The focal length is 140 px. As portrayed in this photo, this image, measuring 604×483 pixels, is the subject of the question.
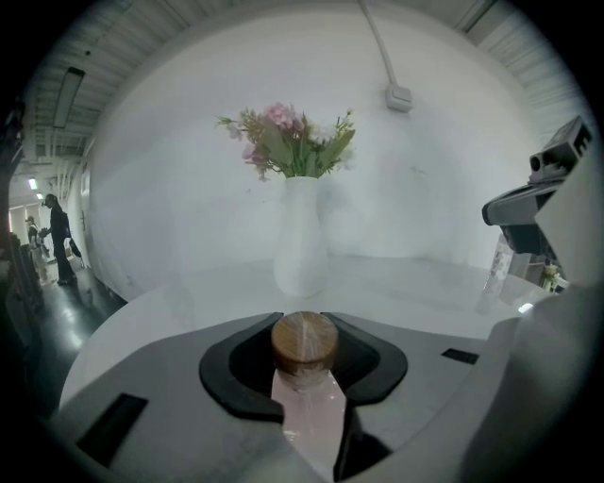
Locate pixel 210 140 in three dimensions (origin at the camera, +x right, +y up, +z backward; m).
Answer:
(-0.365, 0.405, -0.441)

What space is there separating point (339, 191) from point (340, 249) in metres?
0.197

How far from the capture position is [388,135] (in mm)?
374

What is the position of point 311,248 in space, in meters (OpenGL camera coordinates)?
(0.016, -0.012, -0.230)

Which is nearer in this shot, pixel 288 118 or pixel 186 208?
pixel 288 118

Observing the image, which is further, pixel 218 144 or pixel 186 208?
pixel 186 208

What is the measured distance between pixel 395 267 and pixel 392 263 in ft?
0.115

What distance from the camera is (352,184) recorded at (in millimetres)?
434

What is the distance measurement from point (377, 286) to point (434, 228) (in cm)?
39.8

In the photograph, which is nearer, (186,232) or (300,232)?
(300,232)

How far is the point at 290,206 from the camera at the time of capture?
228 mm

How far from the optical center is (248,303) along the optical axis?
0.784ft

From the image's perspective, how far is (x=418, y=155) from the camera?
0.374 meters

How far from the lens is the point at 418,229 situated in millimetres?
436

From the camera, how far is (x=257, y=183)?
468 millimetres

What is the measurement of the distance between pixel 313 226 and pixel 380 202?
33.7cm

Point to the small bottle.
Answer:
[305,341]

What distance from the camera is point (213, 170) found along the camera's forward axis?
0.472 metres
